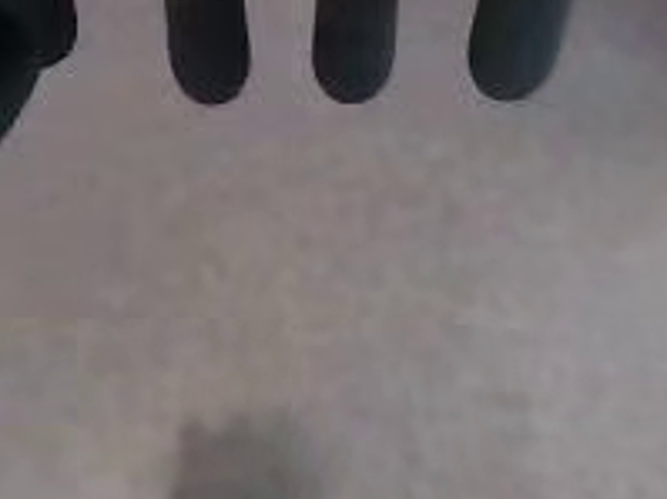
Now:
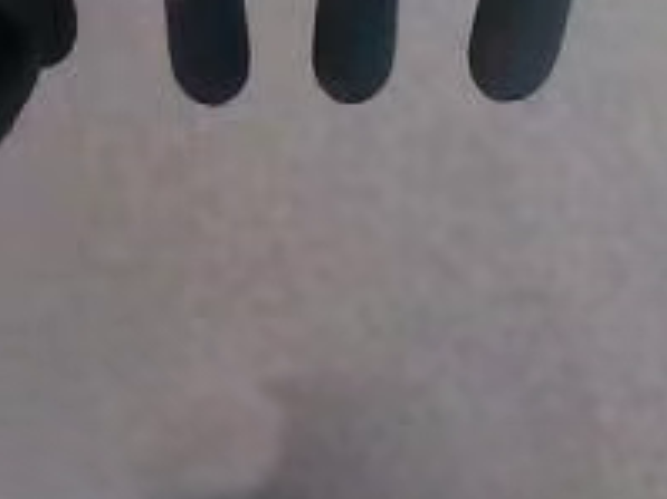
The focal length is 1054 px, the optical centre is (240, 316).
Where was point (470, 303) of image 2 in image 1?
[454, 398]
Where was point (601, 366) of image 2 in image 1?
[571, 479]
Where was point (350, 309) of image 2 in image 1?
[336, 388]
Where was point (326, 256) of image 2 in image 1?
[320, 332]
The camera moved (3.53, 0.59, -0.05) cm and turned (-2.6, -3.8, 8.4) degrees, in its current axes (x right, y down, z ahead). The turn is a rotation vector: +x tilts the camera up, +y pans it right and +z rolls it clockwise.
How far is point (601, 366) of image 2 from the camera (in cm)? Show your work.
Match in image 1: (571, 479)
Lens distortion: small
Corrected for the turn = (571, 479) rotated by (2.6, 3.8, -8.4) degrees = (665, 378)
Parallax in x = 665 - 601 = 64 px
Pixels from centre = 665 - 240 = 425 px
Depth = (focal length × move right - pixels from centre × move ahead) / parallax = (1054 × 3.53 - 425 × (-0.05)) / 64 = (3720.62 - (-21.25)) / 64 = 3741.87 / 64 = 58.5 cm
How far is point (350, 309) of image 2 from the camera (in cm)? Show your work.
Match in image 1: (336, 388)
Lens distortion: small
Corrected for the turn = (336, 388) rotated by (2.6, 3.8, -8.4) degrees = (413, 321)
Parallax in x = 413 - 350 = 63 px
Pixels from centre = 413 - 240 = 173 px
Depth = (focal length × move right - pixels from centre × move ahead) / parallax = (1054 × 3.53 - 173 × (-0.05)) / 63 = (3720.62 - (-8.65)) / 63 = 3729.27 / 63 = 59.2 cm
